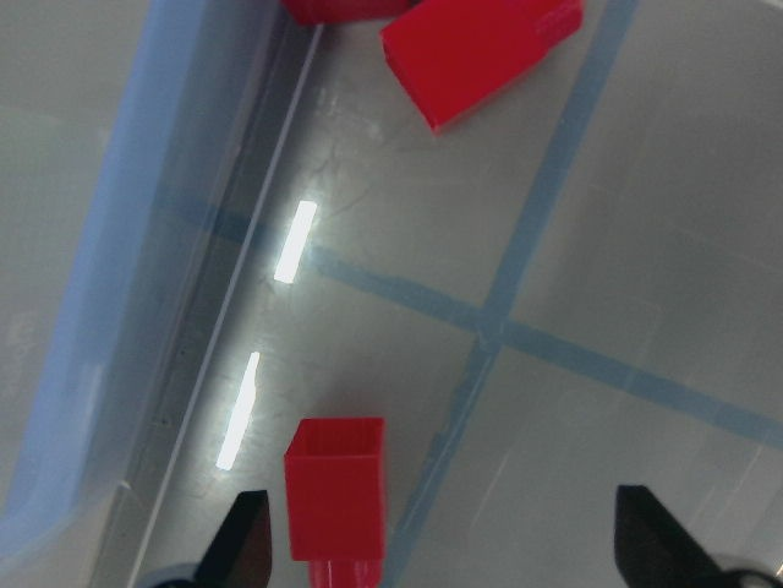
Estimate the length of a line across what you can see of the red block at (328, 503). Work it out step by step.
Real span ~ 3.0 cm
Edge pixels: (288, 504), (385, 502)
Span in the image = sqrt((385 - 288)**2 + (504 - 502)**2) = 97 px
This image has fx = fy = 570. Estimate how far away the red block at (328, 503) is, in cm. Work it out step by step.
Depth = focal length * real span / span in the image = 570 * 3.0 / 97 = 17.6 cm
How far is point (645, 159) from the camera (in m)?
0.193
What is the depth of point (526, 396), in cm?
20.9
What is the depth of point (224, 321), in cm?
20.9
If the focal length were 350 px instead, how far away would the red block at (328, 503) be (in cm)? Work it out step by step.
Depth = focal length * real span / span in the image = 350 * 3.0 / 97 = 10.8 cm
